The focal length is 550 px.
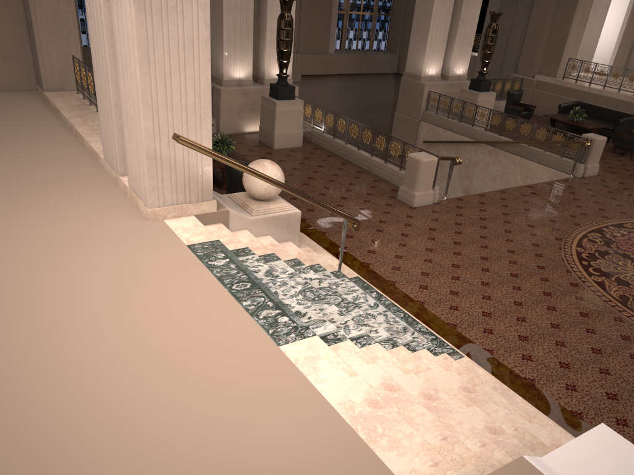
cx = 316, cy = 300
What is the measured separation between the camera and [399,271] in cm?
719

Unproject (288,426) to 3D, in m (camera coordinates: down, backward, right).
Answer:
(0.75, -3.24, -0.17)

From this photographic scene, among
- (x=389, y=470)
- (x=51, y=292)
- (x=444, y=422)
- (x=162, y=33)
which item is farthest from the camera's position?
(x=162, y=33)

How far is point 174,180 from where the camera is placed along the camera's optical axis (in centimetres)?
553

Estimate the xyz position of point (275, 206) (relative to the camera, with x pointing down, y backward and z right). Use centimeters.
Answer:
(-111, -647, -49)

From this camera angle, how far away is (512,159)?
1282cm

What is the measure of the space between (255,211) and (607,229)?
6246mm

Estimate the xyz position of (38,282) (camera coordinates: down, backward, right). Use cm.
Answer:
(-14, -438, -224)

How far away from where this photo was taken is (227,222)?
19.9ft

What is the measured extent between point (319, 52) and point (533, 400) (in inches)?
715

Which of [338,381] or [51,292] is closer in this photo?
[338,381]

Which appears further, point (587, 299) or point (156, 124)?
point (587, 299)

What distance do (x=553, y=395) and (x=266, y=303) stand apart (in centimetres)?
294

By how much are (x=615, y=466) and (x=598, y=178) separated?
392 inches

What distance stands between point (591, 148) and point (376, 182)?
4.91 meters

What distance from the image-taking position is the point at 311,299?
5035 mm

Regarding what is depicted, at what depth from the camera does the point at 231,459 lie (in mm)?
2994

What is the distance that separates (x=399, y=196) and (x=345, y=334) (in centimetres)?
547

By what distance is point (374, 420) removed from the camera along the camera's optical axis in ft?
11.0

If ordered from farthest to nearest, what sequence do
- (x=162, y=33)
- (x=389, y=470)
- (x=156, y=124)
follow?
(x=156, y=124), (x=162, y=33), (x=389, y=470)

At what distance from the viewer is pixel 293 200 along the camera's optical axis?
29.8 ft

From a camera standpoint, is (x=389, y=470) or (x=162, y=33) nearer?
(x=389, y=470)

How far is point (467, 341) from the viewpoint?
5909 mm
